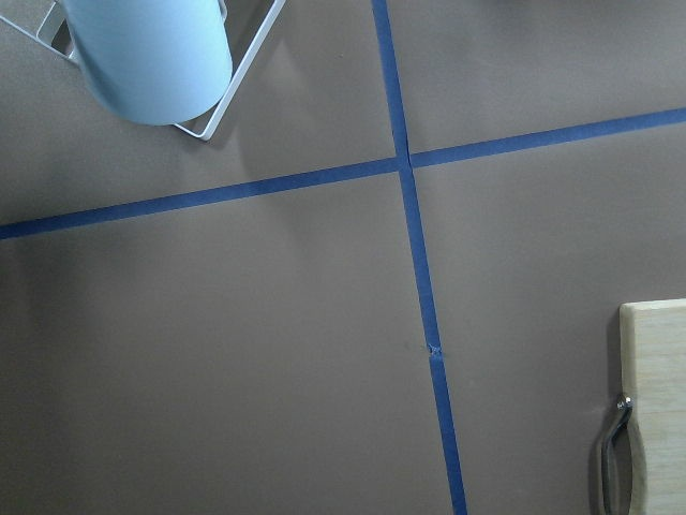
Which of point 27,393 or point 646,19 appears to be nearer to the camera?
point 646,19

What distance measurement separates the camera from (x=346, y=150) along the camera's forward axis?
0.347m

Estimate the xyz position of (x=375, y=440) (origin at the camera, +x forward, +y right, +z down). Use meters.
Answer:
(0.360, 0.023, 0.130)

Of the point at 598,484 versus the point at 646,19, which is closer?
the point at 646,19

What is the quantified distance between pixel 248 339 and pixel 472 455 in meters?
0.181

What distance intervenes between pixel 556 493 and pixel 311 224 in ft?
0.859

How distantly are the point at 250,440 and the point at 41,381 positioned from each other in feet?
0.520

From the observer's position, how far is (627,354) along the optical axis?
34.2 cm

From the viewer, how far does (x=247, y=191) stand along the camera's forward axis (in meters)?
0.350

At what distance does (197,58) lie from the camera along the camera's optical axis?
0.235 meters

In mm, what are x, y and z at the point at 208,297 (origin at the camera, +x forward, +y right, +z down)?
(356, -96, 27)

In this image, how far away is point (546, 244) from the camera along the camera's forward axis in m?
0.348

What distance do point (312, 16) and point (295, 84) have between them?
0.153 ft

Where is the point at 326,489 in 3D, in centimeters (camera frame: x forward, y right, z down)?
(36.3, -1.2, 16.7)

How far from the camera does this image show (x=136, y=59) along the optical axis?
222mm

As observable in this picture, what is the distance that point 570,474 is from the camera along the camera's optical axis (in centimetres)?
35.8

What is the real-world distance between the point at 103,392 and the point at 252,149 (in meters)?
0.206

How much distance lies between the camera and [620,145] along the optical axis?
342 mm

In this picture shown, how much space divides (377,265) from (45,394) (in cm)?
26.0

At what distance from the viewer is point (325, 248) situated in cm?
35.2
